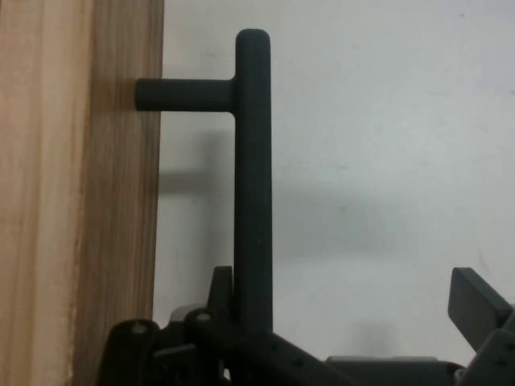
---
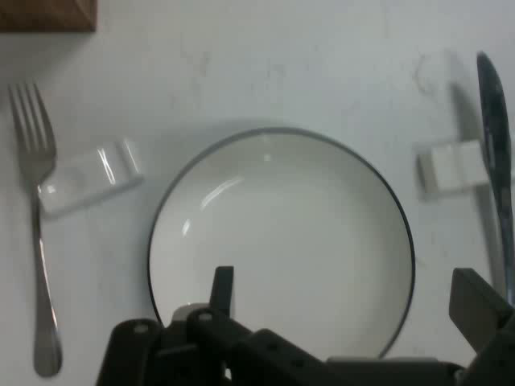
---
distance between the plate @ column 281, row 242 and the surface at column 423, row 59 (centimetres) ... 19.2
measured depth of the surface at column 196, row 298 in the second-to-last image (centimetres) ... 25.3
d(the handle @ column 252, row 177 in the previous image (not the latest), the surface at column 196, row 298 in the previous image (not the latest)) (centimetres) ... 11.5
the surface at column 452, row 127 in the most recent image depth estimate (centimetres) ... 40.3
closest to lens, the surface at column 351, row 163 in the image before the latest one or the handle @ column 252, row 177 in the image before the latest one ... handle @ column 252, row 177 in the image before the latest one
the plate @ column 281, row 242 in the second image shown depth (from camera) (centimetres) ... 38.5
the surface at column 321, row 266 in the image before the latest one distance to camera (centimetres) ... 25.7
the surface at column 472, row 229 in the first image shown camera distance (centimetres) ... 26.2
